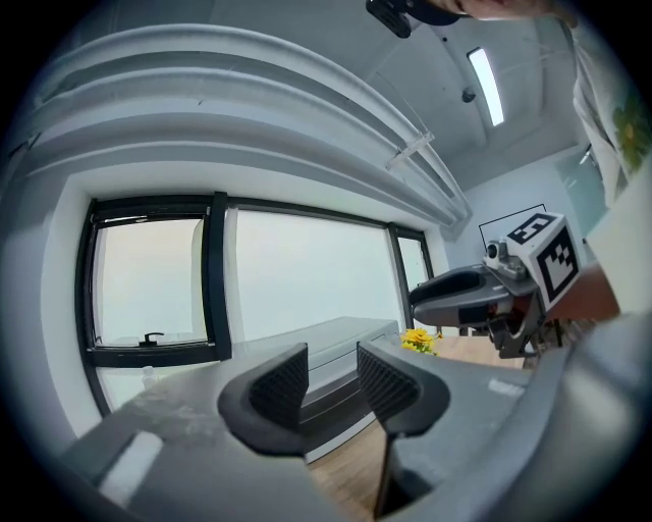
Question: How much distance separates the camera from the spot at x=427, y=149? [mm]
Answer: 855 mm

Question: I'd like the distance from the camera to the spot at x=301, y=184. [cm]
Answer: 86.1 cm

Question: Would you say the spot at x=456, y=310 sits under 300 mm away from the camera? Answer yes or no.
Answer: yes

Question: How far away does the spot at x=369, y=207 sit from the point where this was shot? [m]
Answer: 1.267 m

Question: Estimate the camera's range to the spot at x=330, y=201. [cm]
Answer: 110.8 cm

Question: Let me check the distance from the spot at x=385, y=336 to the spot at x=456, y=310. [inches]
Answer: 11.3 in

